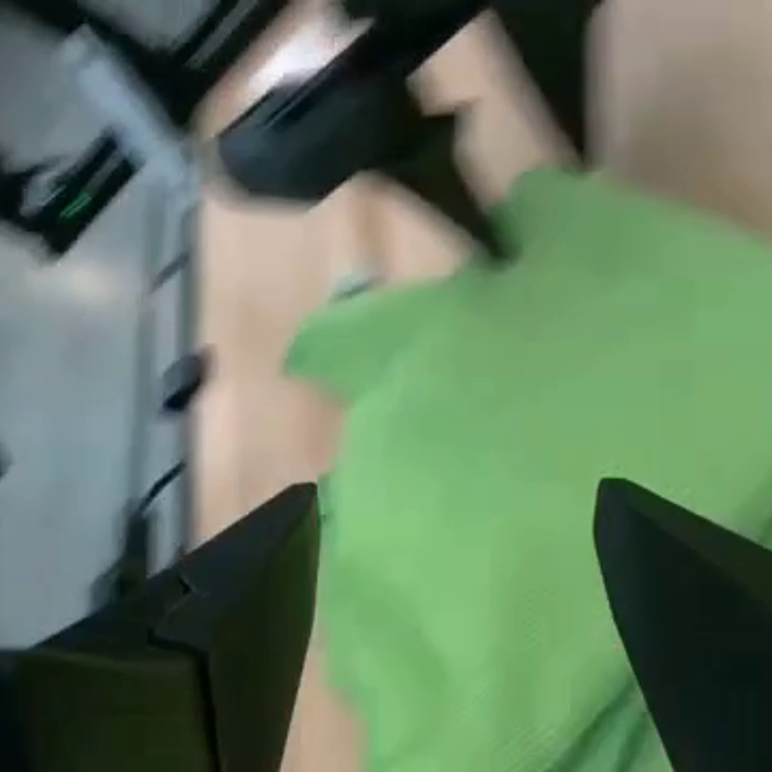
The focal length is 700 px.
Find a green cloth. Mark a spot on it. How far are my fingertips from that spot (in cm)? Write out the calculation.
Where the fingertips would meet: at (455, 509), depth: about 10.9 cm
Green cloth: at (670, 361), depth: about 24.1 cm
Ahead = object depth - fingertip depth = 24.1 - 10.9 = 13.2 cm
Right of the fingertips: about 8.8 cm
Down from the fingertips: about -2.9 cm
Total distance = sqrt(ahead^2 + right^2 + down^2) = sqrt(13.2^2 + 8.8^2 + (-2.9)^2) = 16.1 cm
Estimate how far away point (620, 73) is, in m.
0.29
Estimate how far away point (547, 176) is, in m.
0.29
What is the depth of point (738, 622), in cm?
6.9
